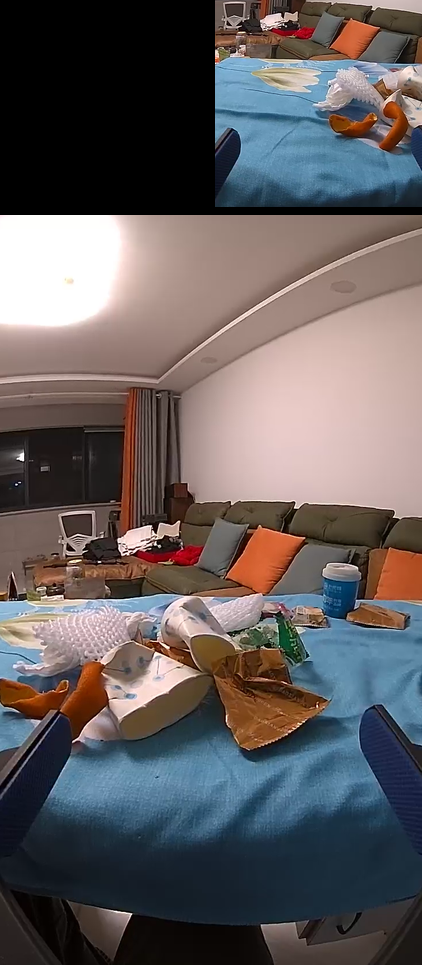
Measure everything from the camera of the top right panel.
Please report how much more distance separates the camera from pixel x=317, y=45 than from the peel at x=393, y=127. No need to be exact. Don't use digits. Two hundred thirteen centimetres
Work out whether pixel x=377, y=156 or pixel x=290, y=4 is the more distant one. Pixel x=290, y=4
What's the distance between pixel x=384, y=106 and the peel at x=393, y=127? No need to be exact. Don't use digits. Six centimetres
